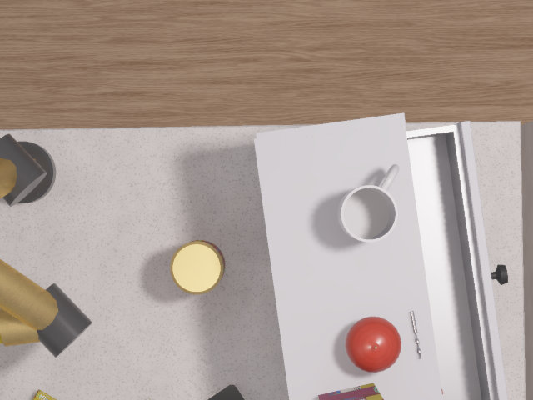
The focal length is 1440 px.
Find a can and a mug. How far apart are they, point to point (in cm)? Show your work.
Can: pixel (197, 267), depth ≈ 199.3 cm
Mug: pixel (370, 210), depth ≈ 183.4 cm
Gap across the image ≈ 24.1 cm
Depth gap = 199.3 - 183.4 = 15.9 cm
Total distance = sqrt(gap across the image^2 + depth gap^2) = sqrt(24.1^2 + 15.9^2) = 28.9 cm
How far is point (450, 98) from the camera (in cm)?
303.4
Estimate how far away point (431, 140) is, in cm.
196.2
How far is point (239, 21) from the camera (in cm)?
303.5
